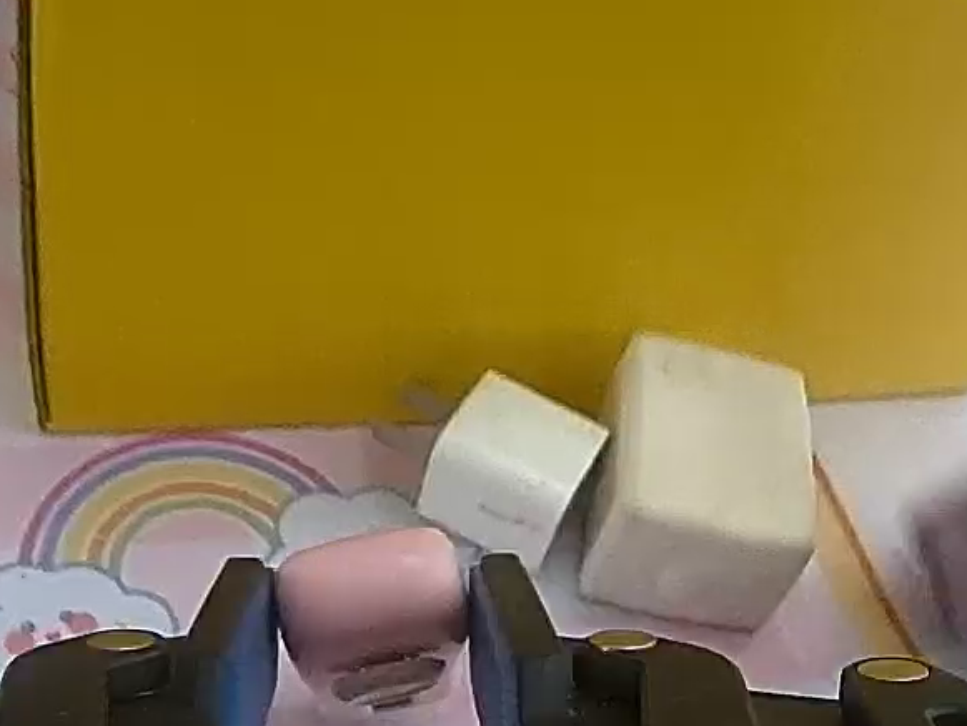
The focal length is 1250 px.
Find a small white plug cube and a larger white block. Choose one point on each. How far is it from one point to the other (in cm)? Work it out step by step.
Small white plug cube: at (515, 470), depth: about 23.3 cm
Larger white block: at (698, 503), depth: about 22.8 cm
Difference across the image: about 3.5 cm
Depth difference = 23.3 - 22.8 = 0.5 cm
Total distance = sqrt(difference across the image^2 + depth difference^2) = sqrt(3.5^2 + 0.5^2) = 3.5 cm
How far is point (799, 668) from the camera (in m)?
0.236
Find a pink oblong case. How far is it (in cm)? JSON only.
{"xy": [368, 615], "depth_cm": 13.9}
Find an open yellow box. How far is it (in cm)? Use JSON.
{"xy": [548, 170], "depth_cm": 22.6}
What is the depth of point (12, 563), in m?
0.228
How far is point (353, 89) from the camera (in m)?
0.205
